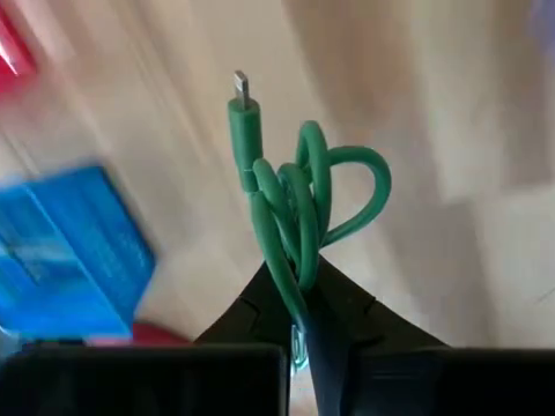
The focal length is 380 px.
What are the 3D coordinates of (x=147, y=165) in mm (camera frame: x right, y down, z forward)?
(-82, -27, 234)

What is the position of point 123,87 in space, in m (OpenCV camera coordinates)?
(-0.089, -0.069, 0.211)

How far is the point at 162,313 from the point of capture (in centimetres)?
30.8

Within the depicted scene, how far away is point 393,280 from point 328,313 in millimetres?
151

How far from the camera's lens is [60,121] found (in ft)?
0.79

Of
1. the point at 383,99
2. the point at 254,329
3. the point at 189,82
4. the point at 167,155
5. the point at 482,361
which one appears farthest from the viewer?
the point at 167,155

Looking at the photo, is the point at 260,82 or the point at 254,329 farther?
the point at 260,82

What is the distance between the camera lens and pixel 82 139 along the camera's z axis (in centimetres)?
24.2

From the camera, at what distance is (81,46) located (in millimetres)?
208

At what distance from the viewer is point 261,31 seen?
0.561 ft

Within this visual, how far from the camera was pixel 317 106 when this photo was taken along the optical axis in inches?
7.05

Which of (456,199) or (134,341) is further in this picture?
(134,341)

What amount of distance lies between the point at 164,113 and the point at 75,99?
0.07 m

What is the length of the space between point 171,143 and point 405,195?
0.438ft

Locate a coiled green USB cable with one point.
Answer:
(296, 208)

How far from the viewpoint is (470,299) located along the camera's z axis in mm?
201

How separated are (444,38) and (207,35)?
0.347ft

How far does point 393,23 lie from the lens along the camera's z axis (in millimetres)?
152
